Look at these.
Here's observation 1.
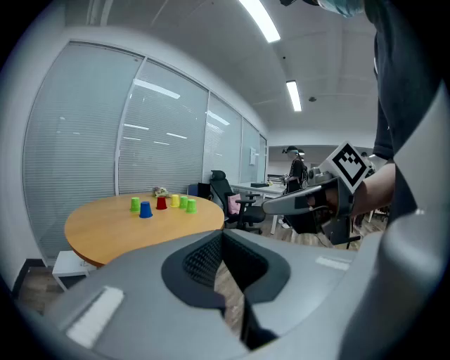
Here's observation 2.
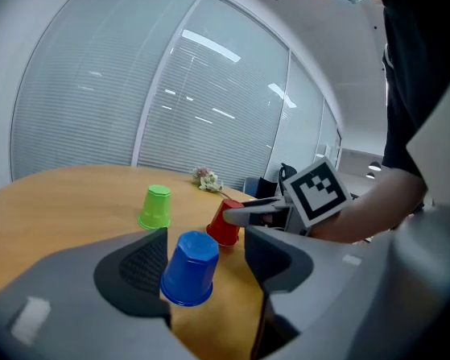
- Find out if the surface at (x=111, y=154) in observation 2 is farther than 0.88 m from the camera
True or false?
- false
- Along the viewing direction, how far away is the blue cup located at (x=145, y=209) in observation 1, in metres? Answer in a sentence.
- The distance from the camera to the blue cup located at (x=145, y=209) in observation 1 comes out to 0.45 m.
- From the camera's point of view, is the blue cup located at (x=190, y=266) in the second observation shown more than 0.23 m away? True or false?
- false
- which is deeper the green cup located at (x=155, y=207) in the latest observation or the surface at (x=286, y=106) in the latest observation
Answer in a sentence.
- Of the green cup located at (x=155, y=207) in the latest observation and the surface at (x=286, y=106) in the latest observation, the one sitting further away is the surface at (x=286, y=106) in the latest observation.
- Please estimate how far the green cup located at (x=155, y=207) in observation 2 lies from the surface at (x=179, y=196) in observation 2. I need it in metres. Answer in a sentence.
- In the real scene, the green cup located at (x=155, y=207) in observation 2 and the surface at (x=179, y=196) in observation 2 are separated by 0.20 m, point to point.
